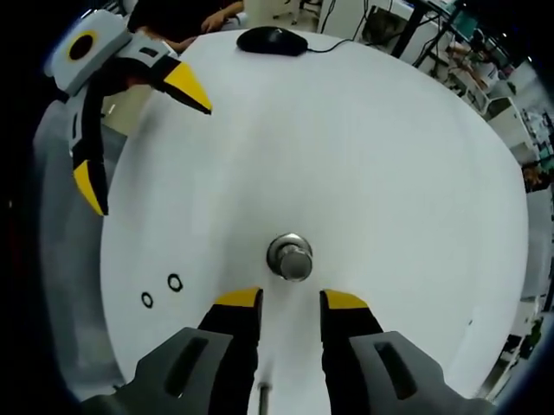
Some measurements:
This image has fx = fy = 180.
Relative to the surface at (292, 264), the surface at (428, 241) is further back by 7 cm.
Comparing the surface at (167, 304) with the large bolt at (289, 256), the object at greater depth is the surface at (167, 304).
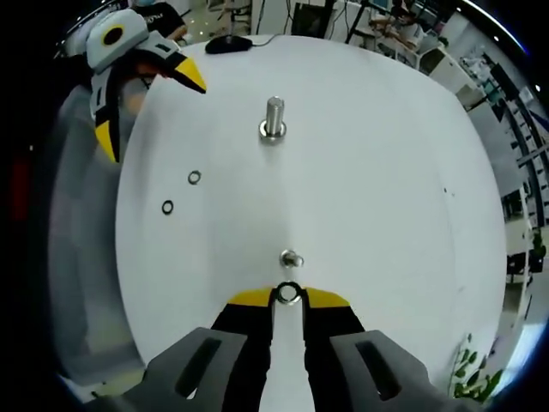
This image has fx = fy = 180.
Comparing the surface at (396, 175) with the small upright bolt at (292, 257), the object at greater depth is the surface at (396, 175).
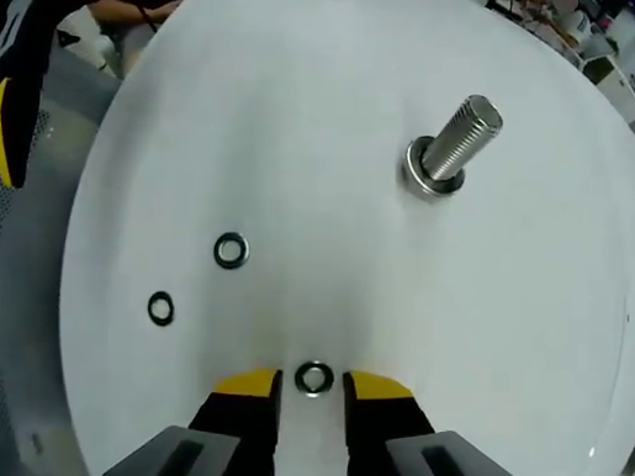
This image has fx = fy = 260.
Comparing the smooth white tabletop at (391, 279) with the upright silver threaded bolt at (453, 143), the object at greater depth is the smooth white tabletop.
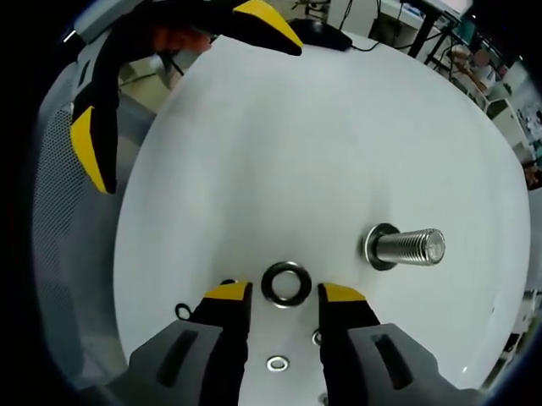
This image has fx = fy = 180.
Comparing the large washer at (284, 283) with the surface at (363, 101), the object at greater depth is the surface at (363, 101).
